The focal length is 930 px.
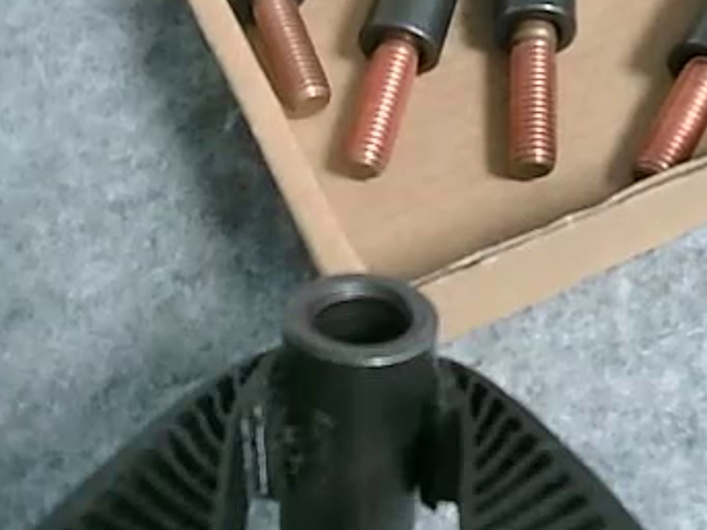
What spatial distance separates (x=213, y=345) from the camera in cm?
17.6

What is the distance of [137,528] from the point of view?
9.3 cm

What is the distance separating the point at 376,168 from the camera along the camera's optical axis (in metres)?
0.177

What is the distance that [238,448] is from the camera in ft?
0.352

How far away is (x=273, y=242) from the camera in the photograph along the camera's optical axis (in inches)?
7.18

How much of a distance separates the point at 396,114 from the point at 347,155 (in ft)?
0.042

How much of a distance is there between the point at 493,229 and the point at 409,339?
0.070 m

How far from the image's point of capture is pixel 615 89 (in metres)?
0.183

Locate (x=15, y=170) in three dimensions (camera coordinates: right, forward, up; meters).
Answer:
(-0.069, 0.196, 0.020)

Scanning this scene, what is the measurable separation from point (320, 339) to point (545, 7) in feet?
0.325

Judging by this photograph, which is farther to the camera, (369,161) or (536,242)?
(369,161)

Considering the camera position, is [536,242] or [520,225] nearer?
[536,242]

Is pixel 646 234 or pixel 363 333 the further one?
pixel 646 234

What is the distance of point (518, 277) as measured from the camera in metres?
0.150

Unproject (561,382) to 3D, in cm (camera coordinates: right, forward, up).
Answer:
(3.7, 16.5, -2.1)

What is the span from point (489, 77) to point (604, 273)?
47mm

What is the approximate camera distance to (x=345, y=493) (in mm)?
117

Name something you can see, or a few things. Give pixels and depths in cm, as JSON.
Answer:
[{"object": "black sleeve", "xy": [351, 452], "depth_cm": 11.3}]
